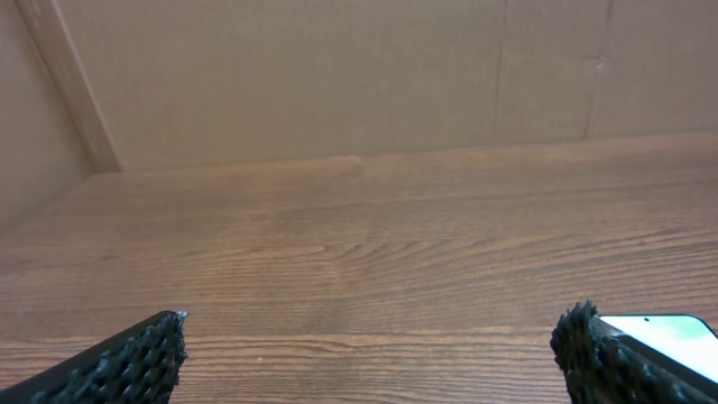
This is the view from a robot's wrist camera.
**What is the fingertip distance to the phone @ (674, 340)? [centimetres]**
28.5

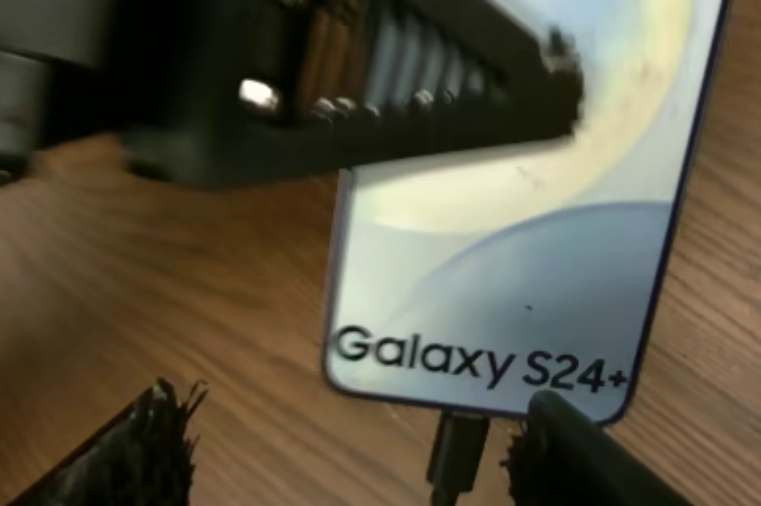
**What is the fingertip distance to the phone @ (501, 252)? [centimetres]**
6.2

